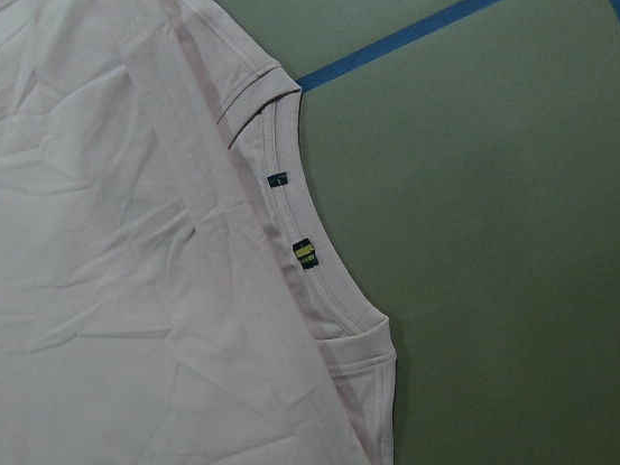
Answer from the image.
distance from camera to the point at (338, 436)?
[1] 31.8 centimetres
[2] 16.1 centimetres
[1] 31.8 centimetres
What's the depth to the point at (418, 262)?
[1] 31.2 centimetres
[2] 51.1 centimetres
[1] 31.2 centimetres
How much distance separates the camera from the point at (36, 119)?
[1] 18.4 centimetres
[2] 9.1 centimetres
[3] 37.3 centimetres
[3] 37.3 centimetres
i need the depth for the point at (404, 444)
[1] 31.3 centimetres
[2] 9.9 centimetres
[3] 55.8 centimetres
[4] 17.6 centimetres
[1] 31.3 centimetres
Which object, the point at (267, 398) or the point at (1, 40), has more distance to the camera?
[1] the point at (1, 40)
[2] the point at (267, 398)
[1] the point at (1, 40)
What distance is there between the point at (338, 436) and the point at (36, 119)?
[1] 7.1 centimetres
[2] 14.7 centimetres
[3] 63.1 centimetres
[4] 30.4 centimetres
[4] 30.4 centimetres
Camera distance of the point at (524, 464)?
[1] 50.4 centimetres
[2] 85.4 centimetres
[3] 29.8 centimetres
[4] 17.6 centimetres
[3] 29.8 centimetres
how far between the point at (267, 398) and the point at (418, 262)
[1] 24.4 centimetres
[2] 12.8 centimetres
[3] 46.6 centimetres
[2] 12.8 centimetres
